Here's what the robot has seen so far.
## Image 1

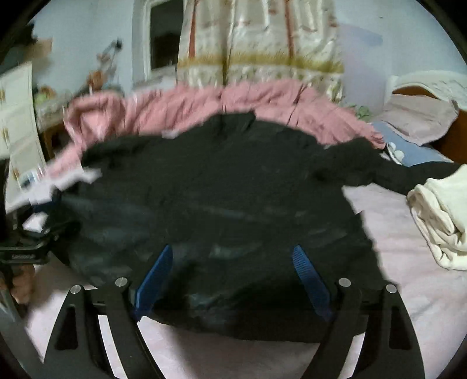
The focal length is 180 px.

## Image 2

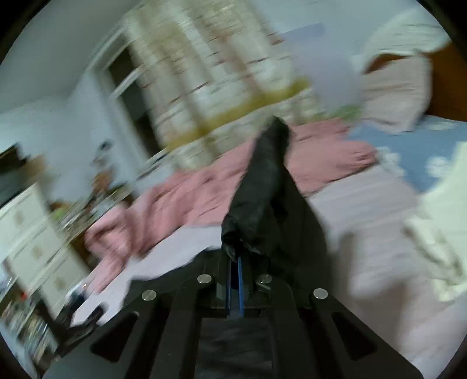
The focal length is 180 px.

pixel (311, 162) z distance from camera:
537 mm
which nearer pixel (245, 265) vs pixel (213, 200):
pixel (245, 265)
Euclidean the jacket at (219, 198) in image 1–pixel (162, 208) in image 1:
83 mm
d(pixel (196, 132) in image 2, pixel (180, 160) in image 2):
250 mm
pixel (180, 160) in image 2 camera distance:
1319 mm
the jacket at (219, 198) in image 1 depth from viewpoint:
257 mm
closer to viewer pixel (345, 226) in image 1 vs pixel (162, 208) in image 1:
pixel (345, 226) in image 1
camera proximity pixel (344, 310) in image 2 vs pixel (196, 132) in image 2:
pixel (344, 310) in image 2
